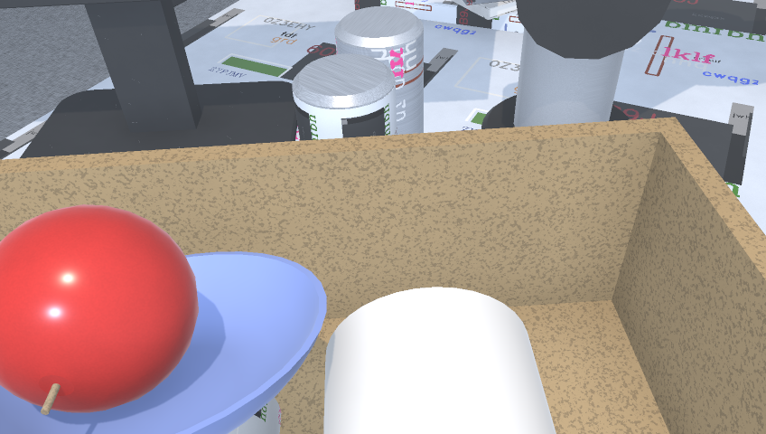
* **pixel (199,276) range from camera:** 29.7 cm
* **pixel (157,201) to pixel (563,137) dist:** 19.6 cm
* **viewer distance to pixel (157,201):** 30.3 cm
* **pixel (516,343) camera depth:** 23.7 cm
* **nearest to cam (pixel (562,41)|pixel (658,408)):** Pixel (658,408)
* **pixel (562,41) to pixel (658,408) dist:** 20.8 cm
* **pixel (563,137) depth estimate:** 29.1 cm
